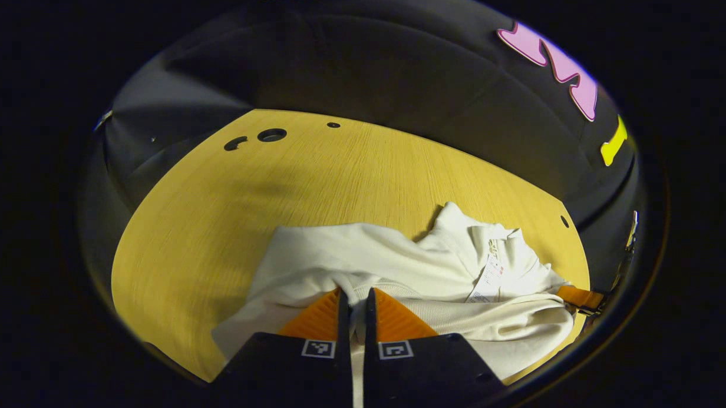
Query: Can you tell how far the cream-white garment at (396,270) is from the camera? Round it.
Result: About 15 cm from the camera.
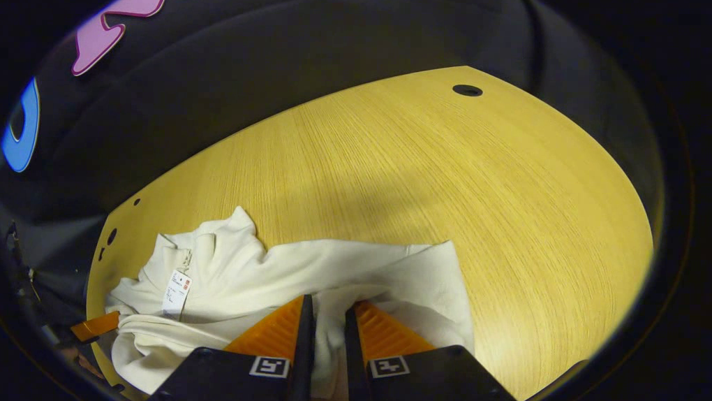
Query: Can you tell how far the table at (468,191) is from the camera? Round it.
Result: About 20 cm from the camera.
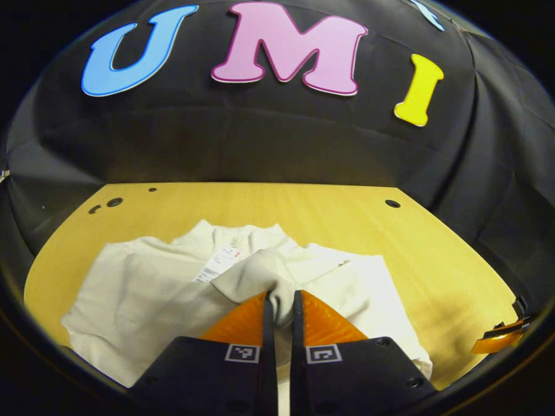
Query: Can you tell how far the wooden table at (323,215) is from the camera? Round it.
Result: About 45 cm from the camera.
